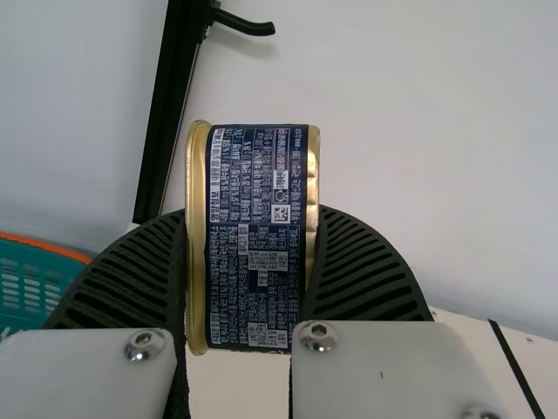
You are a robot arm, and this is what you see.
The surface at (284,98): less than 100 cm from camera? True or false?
True.
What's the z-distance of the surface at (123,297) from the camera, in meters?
0.084 m.
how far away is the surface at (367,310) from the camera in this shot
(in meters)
0.083 m.
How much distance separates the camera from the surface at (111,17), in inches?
16.6 in.
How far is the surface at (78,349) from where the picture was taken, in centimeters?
6.3 cm.
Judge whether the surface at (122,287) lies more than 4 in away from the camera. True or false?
False.
